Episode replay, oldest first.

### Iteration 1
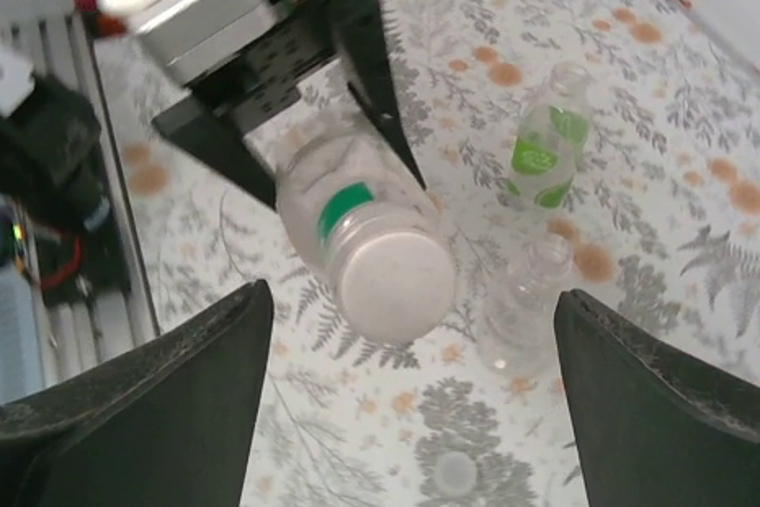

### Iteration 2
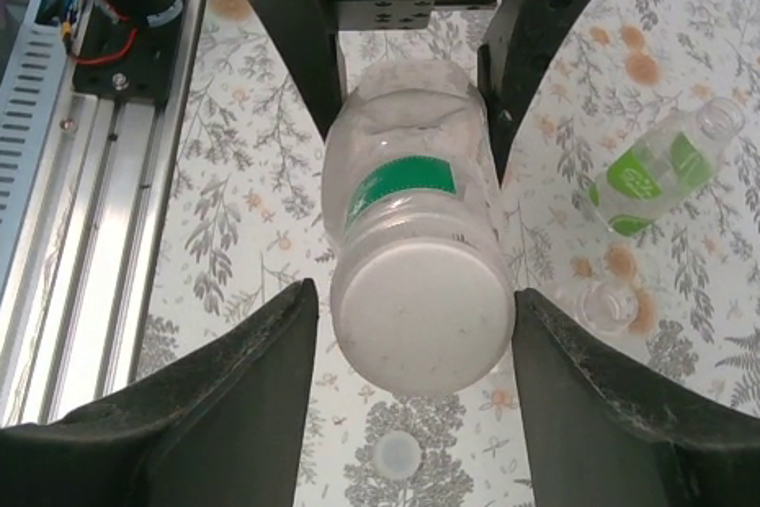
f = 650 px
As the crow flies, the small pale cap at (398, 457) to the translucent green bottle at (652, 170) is 275mm.
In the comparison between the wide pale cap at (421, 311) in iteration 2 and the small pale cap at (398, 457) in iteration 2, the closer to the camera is the wide pale cap.
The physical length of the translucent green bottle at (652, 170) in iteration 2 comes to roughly 138mm.
